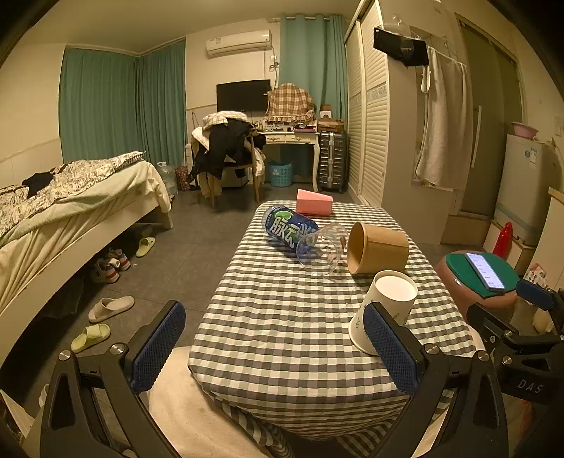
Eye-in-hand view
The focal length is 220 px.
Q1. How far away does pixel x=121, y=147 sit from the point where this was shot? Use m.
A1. Somewhere near 2.440 m.

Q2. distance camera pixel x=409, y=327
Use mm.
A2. It's roughly 229 mm from the lens.

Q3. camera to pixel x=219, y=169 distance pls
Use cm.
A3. It's 172.1 cm away.

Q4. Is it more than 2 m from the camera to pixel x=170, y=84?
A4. yes

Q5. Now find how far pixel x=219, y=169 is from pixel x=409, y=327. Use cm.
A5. It comes to 177.3 cm.

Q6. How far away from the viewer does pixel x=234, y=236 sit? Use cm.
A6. Maybe 152.3 cm.

